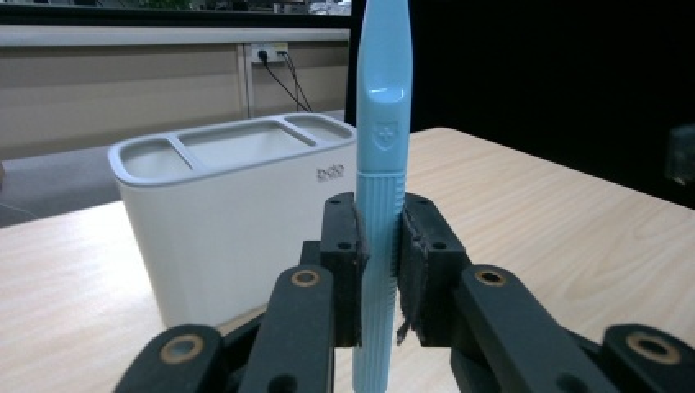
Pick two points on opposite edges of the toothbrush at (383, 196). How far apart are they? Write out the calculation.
True size ≈ 1.1 cm
Edges: (355, 195), (403, 197)
Size in pixels = √((403 - 355)² + (197 - 195)²) = 48 px
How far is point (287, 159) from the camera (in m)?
0.207
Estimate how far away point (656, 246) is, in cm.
34.4
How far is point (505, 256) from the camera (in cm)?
32.0
